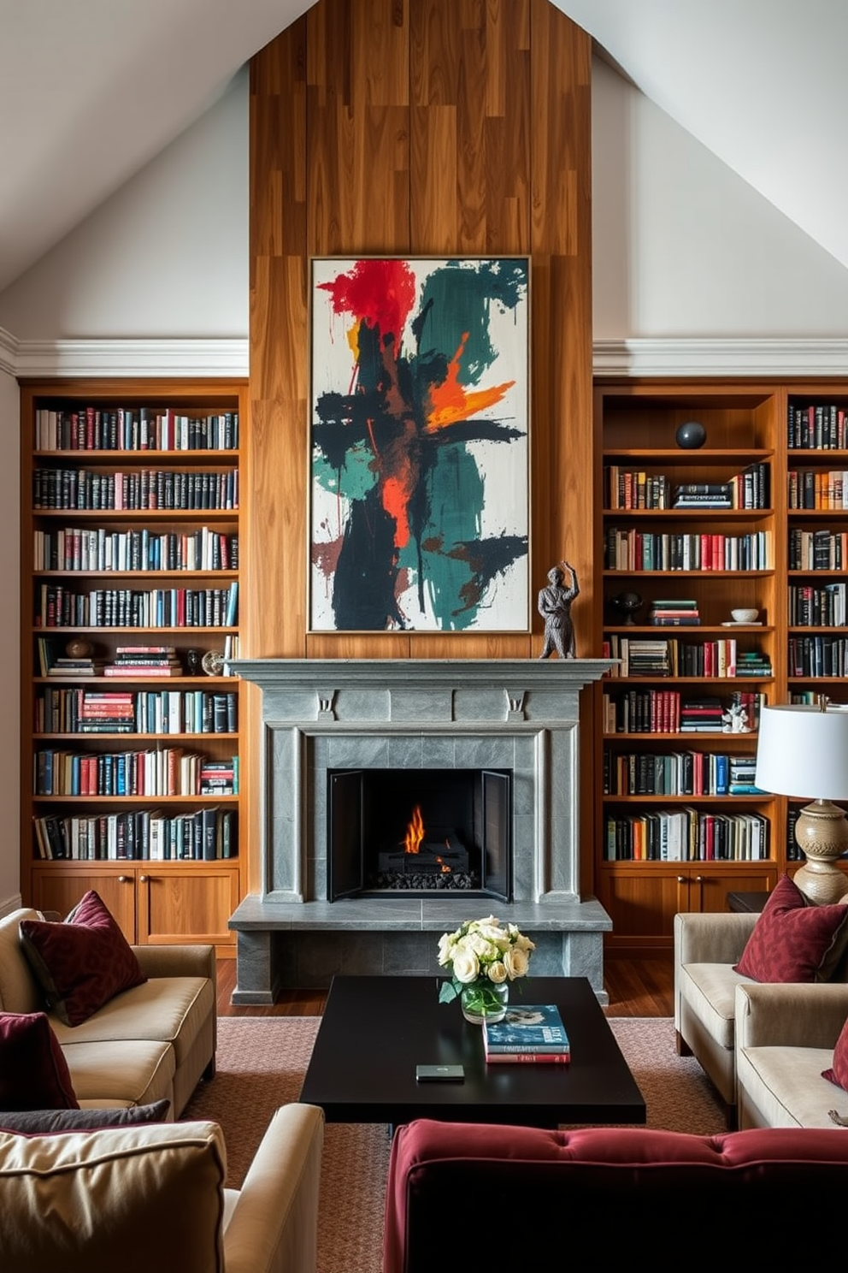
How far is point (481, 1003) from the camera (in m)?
2.45
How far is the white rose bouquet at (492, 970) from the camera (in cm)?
244.3
